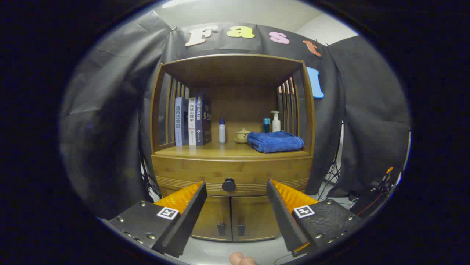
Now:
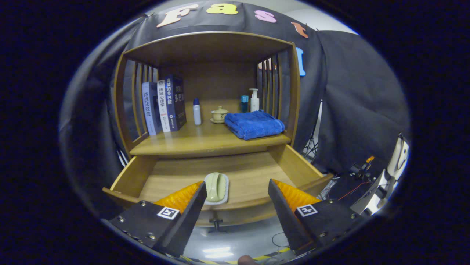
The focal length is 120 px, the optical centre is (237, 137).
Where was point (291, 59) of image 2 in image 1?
[303, 77]
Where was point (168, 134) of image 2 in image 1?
[193, 147]
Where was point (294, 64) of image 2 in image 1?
[306, 80]
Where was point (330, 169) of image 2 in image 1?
[352, 191]
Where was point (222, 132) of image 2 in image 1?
[244, 148]
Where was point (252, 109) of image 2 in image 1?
[274, 130]
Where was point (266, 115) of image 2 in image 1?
[286, 134]
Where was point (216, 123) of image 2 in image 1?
[239, 142]
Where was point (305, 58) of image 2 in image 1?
[321, 79]
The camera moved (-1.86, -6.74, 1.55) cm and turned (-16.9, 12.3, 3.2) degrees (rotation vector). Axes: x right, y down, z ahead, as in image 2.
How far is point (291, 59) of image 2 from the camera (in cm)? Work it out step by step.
Match in image 1: (303, 77)
Lens distortion: too large to triangulate
Depth by eye ≈ 28.1 cm
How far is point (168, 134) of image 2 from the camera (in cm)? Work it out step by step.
Match in image 1: (193, 147)
Lens distortion: too large to triangulate
Depth by eye ≈ 42.1 cm
